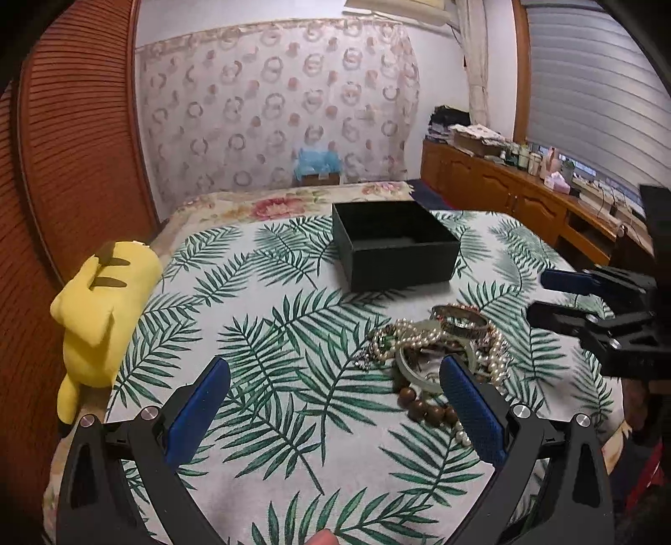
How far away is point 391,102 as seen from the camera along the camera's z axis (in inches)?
68.51

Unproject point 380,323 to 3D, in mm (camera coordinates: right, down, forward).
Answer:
(45, 38, 252)

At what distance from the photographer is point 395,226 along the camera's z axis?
374 mm

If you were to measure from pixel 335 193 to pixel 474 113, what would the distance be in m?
1.547

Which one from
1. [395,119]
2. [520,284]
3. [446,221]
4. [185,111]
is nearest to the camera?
[520,284]

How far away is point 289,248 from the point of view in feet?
1.192

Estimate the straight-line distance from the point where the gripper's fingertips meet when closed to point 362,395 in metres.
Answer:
0.083

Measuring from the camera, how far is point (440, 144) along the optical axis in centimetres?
184.7

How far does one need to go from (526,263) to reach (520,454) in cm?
40.6

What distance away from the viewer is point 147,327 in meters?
0.240

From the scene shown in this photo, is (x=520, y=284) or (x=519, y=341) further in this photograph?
(x=520, y=284)

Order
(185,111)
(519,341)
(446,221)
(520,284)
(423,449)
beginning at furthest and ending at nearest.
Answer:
1. (185,111)
2. (446,221)
3. (520,284)
4. (519,341)
5. (423,449)

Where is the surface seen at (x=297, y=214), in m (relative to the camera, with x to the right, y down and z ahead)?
(-0.175, -0.327, 1.149)

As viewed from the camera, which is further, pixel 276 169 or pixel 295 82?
pixel 276 169

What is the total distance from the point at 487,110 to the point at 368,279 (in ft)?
7.638

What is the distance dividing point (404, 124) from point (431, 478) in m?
2.393

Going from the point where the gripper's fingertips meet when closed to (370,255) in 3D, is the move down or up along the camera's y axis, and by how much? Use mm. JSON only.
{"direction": "up", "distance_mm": 65}

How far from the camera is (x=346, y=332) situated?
0.798 ft

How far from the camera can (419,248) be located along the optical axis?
0.260m

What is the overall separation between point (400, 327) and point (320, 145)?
210.4 centimetres

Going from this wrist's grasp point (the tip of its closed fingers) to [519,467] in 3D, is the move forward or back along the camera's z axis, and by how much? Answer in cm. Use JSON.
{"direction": "back", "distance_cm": 9.1}

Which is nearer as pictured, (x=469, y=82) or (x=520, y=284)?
(x=520, y=284)

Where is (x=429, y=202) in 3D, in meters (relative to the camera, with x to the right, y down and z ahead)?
(0.508, -0.448, 1.277)

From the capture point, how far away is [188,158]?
1.691 m

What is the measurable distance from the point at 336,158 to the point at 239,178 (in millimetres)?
830

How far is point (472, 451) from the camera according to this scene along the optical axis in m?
0.144

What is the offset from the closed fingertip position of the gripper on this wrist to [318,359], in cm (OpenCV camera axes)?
(-1.4, 3.0, 8.9)
